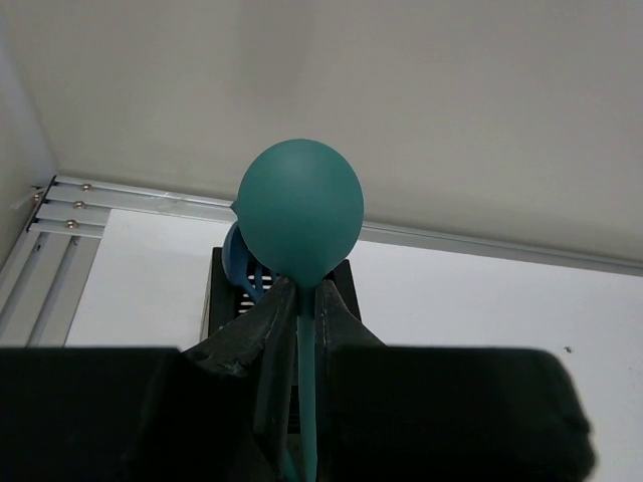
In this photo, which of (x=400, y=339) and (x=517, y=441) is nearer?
(x=517, y=441)

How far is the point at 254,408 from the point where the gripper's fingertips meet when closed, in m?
0.08

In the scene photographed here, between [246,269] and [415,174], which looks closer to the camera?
[246,269]

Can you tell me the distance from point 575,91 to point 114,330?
53.7 cm

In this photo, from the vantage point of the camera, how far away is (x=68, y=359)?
34mm

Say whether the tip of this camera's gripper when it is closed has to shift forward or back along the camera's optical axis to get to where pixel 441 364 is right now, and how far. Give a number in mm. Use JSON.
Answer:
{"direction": "back", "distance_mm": 116}

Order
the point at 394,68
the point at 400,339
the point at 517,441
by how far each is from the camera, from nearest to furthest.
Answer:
the point at 517,441 < the point at 394,68 < the point at 400,339

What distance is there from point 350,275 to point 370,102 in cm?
21.8

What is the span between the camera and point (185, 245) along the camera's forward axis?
0.44 meters

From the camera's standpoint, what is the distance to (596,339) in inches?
21.13

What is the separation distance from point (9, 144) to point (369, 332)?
0.46 metres

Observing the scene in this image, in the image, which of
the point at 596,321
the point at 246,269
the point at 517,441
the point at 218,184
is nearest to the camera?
the point at 517,441

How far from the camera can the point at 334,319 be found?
101 mm

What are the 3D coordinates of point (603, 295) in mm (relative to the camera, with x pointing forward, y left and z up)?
(607, -438, -80)

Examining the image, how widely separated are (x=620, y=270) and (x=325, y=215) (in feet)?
2.47

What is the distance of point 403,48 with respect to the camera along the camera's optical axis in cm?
38.4

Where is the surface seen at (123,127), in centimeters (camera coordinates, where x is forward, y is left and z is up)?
(43.1, 21.9, 13.0)

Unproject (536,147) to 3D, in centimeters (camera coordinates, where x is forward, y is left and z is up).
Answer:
(49.3, -27.0, 12.3)

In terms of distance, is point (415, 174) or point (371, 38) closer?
point (371, 38)

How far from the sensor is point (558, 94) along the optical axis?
0.44m

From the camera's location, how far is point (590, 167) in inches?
20.70

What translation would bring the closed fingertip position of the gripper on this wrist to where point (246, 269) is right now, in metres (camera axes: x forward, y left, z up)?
(0.128, 0.046, -0.001)

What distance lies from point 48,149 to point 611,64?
0.62 m

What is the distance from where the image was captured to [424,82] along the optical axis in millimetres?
414

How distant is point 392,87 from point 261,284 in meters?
0.26

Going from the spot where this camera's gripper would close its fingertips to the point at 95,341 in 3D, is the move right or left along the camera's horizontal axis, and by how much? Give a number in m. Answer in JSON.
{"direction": "left", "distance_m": 0.192}

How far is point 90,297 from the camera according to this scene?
0.37 meters
